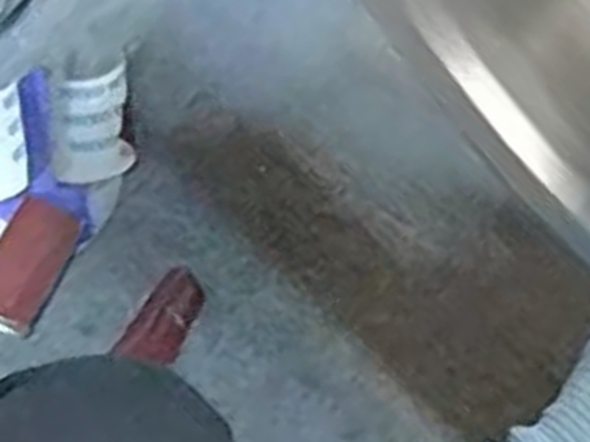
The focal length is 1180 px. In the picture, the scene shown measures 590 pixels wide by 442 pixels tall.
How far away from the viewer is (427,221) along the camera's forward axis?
0.892 metres

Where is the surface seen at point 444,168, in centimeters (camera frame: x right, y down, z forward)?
(11.4, -4.0, 89.7)

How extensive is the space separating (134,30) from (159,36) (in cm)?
2.1

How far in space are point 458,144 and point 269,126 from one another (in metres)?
0.147

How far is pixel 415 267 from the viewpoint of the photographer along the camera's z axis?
883 millimetres

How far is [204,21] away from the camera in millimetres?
953

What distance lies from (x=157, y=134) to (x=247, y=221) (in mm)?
100

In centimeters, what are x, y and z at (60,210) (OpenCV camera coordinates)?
(-17.5, -0.7, 88.9)

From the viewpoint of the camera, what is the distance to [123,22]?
95.6 centimetres

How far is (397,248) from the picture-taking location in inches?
35.02

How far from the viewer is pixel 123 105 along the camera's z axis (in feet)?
3.007

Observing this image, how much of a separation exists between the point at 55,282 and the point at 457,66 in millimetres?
512

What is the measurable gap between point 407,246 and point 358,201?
0.168 feet

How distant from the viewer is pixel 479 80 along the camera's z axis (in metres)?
0.429

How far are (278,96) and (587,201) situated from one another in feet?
1.688

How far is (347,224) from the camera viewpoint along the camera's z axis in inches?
35.27

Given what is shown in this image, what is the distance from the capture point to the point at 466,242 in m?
0.879

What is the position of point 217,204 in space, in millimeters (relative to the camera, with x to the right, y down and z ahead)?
(-59, -12, 899)
